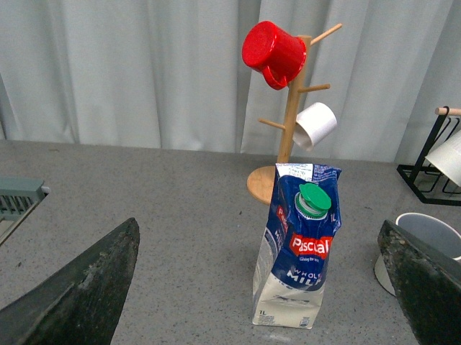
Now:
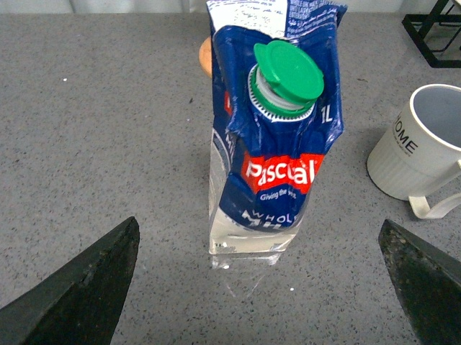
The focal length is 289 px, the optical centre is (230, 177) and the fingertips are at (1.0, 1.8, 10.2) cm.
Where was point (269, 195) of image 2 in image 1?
[304, 258]
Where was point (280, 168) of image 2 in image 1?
[310, 245]
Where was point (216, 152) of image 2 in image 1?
[266, 243]
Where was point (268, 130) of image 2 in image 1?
[304, 223]
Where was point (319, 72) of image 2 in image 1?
[329, 198]
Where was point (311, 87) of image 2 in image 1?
[325, 204]
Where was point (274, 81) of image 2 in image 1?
[308, 200]
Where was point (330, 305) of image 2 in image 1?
out of view
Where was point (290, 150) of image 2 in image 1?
[315, 234]
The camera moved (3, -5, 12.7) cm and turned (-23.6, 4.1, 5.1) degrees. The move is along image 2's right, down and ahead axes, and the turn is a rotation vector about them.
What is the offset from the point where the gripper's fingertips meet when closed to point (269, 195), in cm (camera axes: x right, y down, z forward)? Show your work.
Match in image 1: (304, 258)
Lens distortion: small
With the camera's turn undone = (304, 258) rotated by (23.6, -4.1, -5.1) degrees = (282, 131)
Disparity in y = 131 − 195 = -64 px
Pixels from centre = 131 − 177 = -46 px
Depth = (focal length × move down − pixels from centre × move ahead) / disparity = (289 × (-5) − (-46) × 12.7) / (-64) = (-1445 − (-584.2)) / (-64) = -860.8 / (-64) = 13.4 cm
Right of the camera = (x − centre x) × depth / focal length = (269 − 230) × 13.4 / 289 = 1.8 cm
Down from the camera = (y − centre y) × depth / focal length = (195 − 177) × 13.4 / 289 = 0.8 cm
Offset = (right, down, depth) − fingertips = (1.8, 0.8, 13.4) − (1.0, 1.8, 10.2) = (0.8, -1.0, 3.2) cm
Between the fingers? no
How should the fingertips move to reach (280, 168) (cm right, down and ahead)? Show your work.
Match in image 1: (310, 245)
Lens distortion: small
With the camera's turn undone = (310, 245) rotated by (23.6, -4.1, -5.1) degrees = (288, 118)
Disparity in y = 118 − 168 = -50 px
Pixels from centre = 118 − 177 = -59 px
Depth = (focal length × move down − pixels from centre × move ahead) / disparity = (289 × (-5) − (-59) × 12.7) / (-50) = (-1445 − (-749.3)) / (-50) = -695.7 / (-50) = 13.9 cm
Right of the camera = (x − centre x) × depth / focal length = (280 − 230) × 13.9 / 289 = 2.4 cm
Down from the camera = (y − centre y) × depth / focal length = (168 − 177) × 13.9 / 289 = -0.4 cm
Offset = (right, down, depth) − fingertips = (2.4, -0.4, 13.9) − (1.0, 1.8, 10.2) = (1.4, -2.2, 3.7) cm
Between the fingers? no
